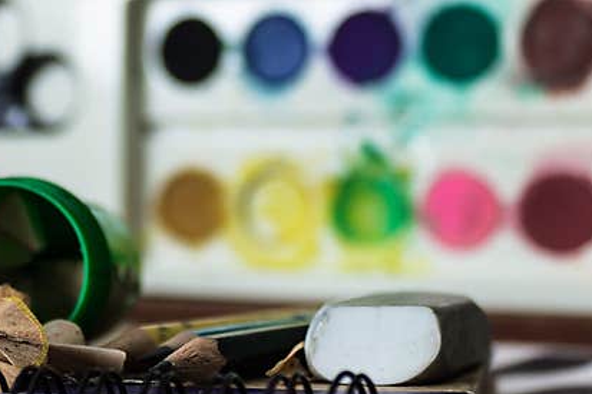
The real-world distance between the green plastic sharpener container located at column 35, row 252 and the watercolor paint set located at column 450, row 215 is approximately 0.174 meters.
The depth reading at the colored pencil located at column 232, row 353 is 0.444 meters.
